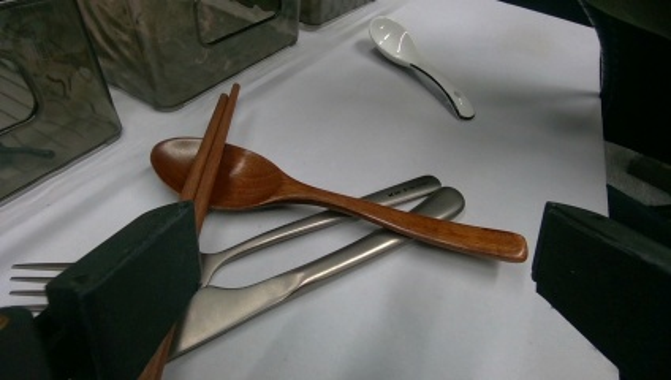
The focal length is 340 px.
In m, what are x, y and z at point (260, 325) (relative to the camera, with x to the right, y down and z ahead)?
(-0.030, 0.053, 0.135)

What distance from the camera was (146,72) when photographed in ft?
0.645

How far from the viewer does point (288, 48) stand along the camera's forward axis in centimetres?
29.6

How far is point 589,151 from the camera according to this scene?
0.830 feet

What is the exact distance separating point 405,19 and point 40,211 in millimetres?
369

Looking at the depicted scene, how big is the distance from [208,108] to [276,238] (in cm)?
11.5

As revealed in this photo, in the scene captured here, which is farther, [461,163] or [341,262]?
[461,163]

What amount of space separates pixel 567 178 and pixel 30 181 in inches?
12.03

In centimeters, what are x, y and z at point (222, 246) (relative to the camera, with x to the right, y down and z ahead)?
(-5.1, 2.5, 15.6)

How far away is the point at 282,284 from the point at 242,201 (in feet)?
0.146

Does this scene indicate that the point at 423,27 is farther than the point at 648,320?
Yes

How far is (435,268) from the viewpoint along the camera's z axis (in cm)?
16.4

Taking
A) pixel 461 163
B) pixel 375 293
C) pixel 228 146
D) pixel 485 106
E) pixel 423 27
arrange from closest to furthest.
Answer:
pixel 375 293, pixel 228 146, pixel 461 163, pixel 485 106, pixel 423 27

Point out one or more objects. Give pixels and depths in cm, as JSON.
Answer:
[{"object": "steel fork", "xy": [301, 230], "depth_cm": 16.3}, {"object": "steel knife", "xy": [333, 265], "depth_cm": 15.2}, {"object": "wooden spoon", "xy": [317, 197], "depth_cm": 16.5}, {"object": "white spoon", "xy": [420, 64], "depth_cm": 28.5}]

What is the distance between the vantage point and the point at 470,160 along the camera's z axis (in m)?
0.225

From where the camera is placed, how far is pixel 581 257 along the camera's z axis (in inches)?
2.76

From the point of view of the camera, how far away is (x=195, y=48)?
0.680 ft

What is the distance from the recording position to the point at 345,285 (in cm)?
15.1
